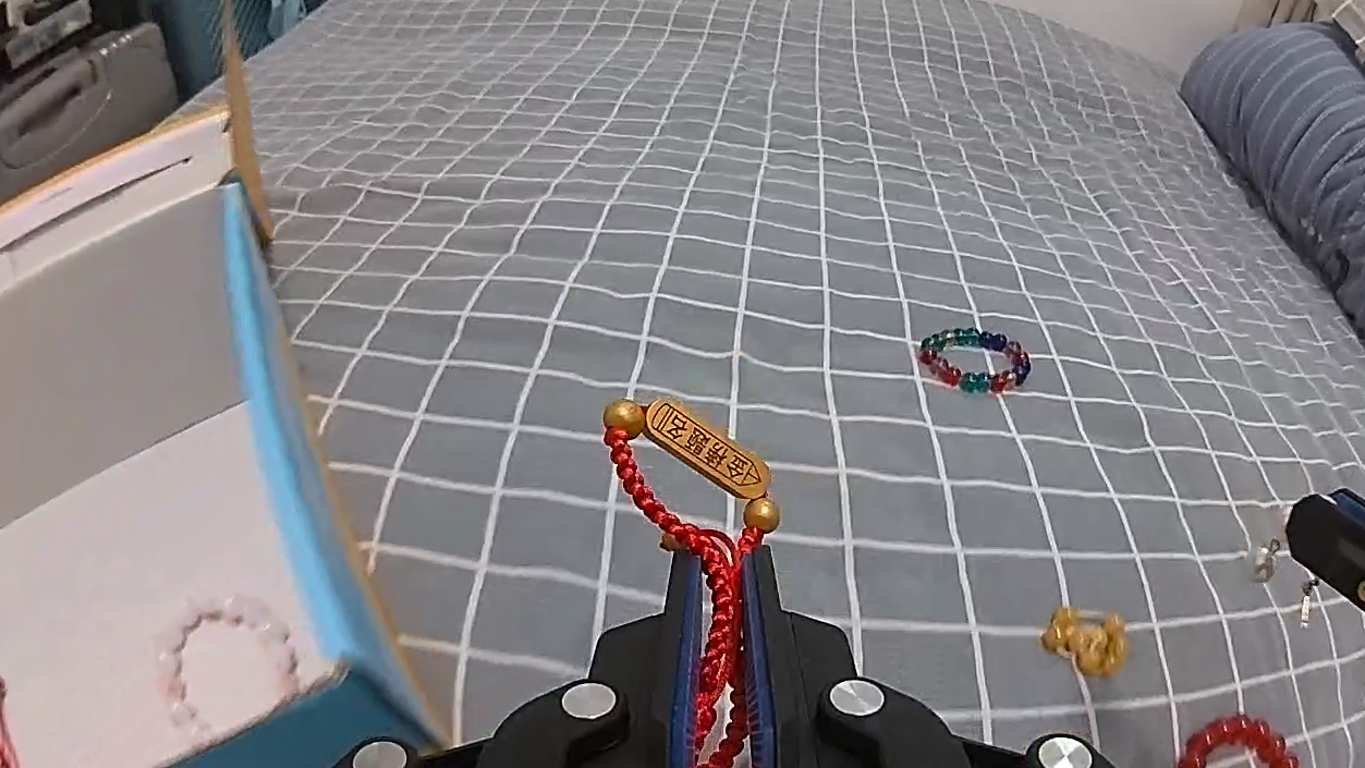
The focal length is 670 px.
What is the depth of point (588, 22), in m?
0.77
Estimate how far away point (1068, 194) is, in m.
0.58
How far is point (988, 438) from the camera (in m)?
0.32
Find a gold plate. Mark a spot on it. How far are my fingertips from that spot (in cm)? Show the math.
Where the fingertips would meet: at (715, 588), depth: about 13.1 cm
Gold plate: at (670, 424), depth: about 13.1 cm
Forward = object depth - fingertip depth = 13.1 - 13.1 = 0.0 cm
Right of the fingertips: about -0.9 cm
Down from the fingertips: about -3.3 cm
Total distance = sqrt(forward^2 + right^2 + down^2) = sqrt(0.0^2 + (-0.9)^2 + (-3.3)^2) = 3.4 cm
